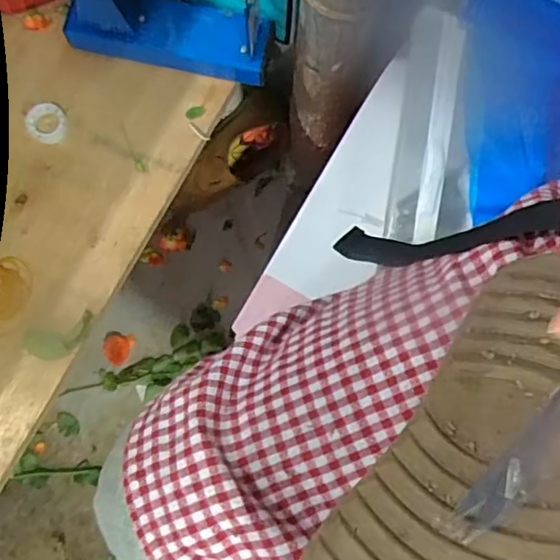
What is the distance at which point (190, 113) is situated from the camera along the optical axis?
583 mm

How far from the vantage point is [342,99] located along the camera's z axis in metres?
0.638

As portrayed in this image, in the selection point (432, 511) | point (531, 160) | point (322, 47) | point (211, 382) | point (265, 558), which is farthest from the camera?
point (322, 47)

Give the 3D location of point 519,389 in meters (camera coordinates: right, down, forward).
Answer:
(0.102, 0.047, 0.242)

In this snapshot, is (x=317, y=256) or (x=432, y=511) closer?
(x=432, y=511)

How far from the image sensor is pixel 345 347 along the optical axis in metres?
0.344

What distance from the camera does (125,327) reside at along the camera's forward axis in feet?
2.766

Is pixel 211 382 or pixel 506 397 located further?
pixel 211 382

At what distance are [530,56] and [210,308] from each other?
1.801 ft

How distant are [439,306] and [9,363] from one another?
0.401 metres

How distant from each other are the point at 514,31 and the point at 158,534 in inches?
18.89

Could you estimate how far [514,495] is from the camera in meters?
0.205

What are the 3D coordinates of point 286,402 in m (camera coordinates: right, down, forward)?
(0.004, 0.073, 0.339)

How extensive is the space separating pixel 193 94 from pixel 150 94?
44mm

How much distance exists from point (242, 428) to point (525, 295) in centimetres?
17.8

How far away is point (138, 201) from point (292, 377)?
293 millimetres

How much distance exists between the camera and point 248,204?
0.905 metres

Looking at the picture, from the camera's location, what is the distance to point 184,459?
329 mm

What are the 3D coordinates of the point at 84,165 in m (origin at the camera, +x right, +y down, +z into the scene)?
(-0.196, -0.115, 0.568)

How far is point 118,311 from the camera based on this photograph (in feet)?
2.768

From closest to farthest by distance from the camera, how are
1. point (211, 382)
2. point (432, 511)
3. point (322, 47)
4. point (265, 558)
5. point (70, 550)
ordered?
point (432, 511) → point (265, 558) → point (211, 382) → point (322, 47) → point (70, 550)

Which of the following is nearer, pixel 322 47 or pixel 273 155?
pixel 322 47

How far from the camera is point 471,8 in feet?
1.601
